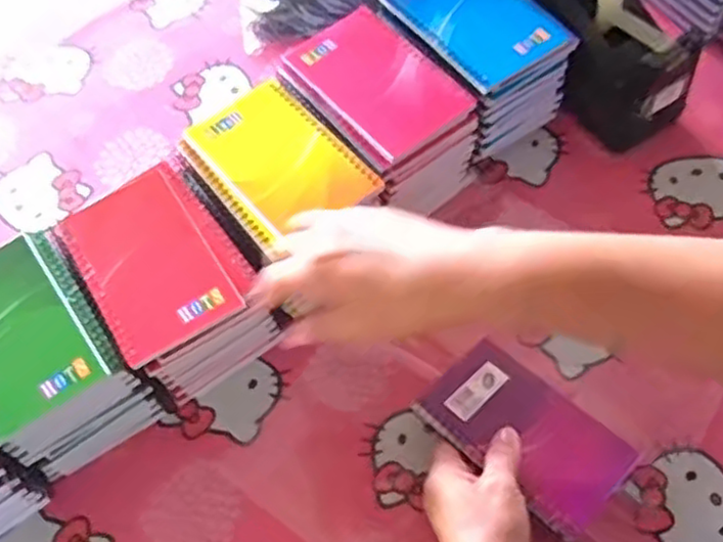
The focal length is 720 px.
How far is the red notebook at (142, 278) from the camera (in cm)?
48.4
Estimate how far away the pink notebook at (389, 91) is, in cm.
53.9
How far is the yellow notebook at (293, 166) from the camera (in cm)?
51.3
